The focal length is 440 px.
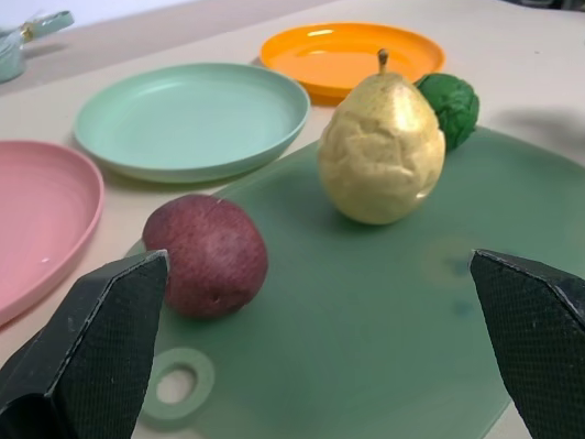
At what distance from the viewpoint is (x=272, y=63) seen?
47.1 centimetres

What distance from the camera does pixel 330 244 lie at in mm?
255

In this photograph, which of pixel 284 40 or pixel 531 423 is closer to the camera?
pixel 531 423

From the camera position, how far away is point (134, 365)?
7.8 centimetres

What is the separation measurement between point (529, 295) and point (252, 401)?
0.431ft

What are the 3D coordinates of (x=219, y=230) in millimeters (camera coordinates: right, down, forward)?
(-33, 5, 192)

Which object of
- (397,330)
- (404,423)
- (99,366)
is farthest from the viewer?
(397,330)

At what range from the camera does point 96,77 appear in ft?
1.560

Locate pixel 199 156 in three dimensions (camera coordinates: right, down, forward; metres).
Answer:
(-0.071, -0.048, 0.327)

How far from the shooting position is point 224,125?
36.6 centimetres

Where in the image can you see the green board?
[389, 347]

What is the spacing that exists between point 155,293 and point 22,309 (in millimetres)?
167

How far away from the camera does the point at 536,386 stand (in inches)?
3.06

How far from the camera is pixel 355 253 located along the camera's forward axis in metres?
0.249

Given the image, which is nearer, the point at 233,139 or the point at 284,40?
the point at 233,139

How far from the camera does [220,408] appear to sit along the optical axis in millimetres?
176

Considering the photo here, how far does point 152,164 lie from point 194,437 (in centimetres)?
20.7

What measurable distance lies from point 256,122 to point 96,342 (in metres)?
0.322
